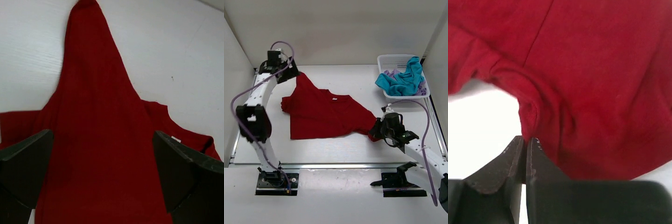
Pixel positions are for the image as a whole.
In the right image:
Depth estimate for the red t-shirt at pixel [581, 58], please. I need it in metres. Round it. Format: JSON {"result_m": 0.18}
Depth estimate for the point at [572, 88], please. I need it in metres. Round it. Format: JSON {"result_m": 0.19}
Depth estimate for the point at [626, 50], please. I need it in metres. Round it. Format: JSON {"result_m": 0.17}
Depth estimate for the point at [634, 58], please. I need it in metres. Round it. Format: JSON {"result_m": 0.17}
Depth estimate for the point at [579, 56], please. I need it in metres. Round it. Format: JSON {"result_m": 0.18}
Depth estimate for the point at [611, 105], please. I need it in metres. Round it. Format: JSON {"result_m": 0.17}
